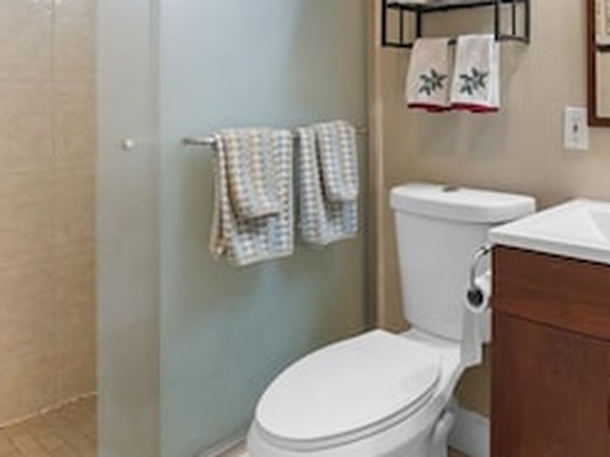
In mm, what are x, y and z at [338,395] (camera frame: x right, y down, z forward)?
(103, 375, 1498)

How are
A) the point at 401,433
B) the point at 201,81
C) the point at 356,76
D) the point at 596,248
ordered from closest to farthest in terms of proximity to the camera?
1. the point at 596,248
2. the point at 401,433
3. the point at 201,81
4. the point at 356,76

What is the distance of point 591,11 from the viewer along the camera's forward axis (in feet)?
4.63

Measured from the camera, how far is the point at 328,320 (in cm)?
219

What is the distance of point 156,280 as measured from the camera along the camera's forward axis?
1759 mm

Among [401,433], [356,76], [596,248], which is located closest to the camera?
[596,248]

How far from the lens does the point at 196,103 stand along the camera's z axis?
5.58 feet

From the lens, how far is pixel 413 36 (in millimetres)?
1949

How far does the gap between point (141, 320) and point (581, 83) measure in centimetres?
136

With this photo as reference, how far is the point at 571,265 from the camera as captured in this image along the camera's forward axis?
3.66ft

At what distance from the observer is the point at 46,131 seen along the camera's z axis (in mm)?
2346

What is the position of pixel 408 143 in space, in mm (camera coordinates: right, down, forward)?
(378, -306, 2045)

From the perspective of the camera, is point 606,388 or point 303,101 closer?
point 606,388

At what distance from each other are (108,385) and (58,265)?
84cm

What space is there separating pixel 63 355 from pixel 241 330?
86 cm

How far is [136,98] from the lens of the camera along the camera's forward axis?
160cm

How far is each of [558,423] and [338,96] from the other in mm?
1261

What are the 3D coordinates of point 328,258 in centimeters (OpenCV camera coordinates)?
(11, 9, 215)

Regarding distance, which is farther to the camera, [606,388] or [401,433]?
[401,433]

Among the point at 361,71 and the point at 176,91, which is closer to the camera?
the point at 176,91

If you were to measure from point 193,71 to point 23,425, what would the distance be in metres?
1.44

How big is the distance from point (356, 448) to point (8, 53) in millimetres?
1746

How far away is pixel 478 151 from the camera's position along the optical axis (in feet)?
5.93
